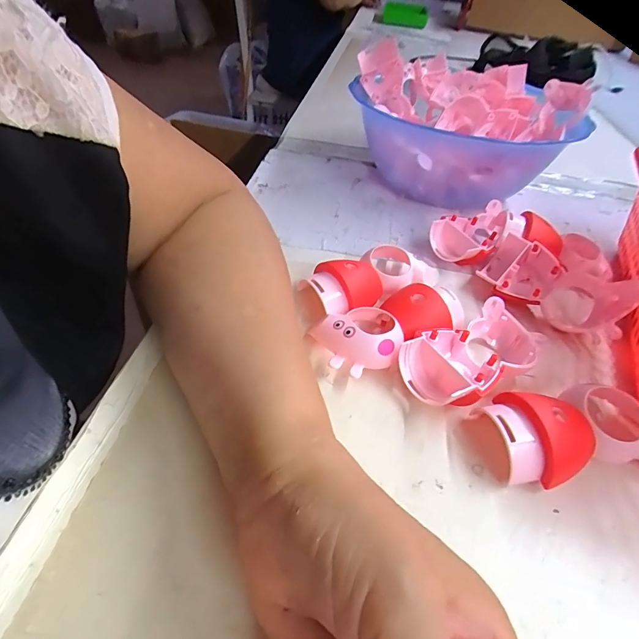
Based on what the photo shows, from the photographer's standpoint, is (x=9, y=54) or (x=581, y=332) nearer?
(x=9, y=54)

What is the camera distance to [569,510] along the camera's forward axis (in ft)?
0.65

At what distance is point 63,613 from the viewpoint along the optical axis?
15.4cm

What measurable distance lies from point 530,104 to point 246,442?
47.1 cm

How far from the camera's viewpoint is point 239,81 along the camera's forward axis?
6.648ft

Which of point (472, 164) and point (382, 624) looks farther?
point (472, 164)

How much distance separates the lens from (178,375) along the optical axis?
213 millimetres

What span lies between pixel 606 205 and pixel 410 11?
1291 mm

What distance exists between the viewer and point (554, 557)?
0.18m

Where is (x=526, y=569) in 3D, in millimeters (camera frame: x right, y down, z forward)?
(95, 115, 180)

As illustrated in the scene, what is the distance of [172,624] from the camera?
0.15 metres

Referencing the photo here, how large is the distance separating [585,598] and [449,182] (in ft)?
1.21

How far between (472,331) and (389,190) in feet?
0.77

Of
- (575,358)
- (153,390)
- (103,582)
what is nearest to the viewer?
(103,582)

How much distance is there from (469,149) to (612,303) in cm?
17.5

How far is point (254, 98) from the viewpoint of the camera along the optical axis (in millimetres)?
1765

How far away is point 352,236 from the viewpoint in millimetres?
381

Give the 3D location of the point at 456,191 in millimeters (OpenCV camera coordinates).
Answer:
(152, -142, 435)

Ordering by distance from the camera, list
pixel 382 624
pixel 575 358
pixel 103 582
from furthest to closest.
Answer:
pixel 575 358 > pixel 103 582 > pixel 382 624

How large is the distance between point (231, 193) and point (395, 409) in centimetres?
17.1

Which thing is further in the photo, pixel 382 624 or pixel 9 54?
pixel 9 54

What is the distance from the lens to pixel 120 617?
0.15 metres

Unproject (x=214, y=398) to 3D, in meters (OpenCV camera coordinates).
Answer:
(-0.047, 0.035, 0.175)
